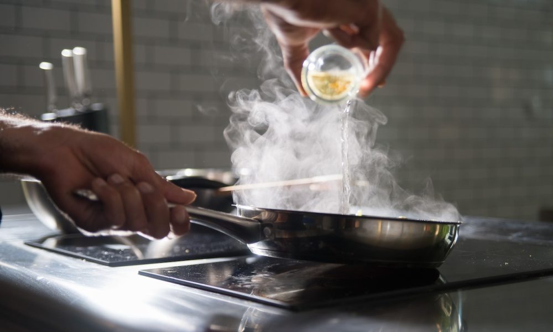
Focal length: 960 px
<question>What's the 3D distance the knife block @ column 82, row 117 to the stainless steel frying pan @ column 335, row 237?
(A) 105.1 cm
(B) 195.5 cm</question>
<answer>(A) 105.1 cm</answer>
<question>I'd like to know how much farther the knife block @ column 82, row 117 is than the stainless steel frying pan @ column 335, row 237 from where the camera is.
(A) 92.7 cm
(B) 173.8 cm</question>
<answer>(A) 92.7 cm</answer>
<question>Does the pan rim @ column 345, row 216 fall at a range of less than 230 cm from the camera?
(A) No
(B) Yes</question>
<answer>(B) Yes</answer>
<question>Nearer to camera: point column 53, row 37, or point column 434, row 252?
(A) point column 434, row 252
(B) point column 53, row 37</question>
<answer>(A) point column 434, row 252</answer>
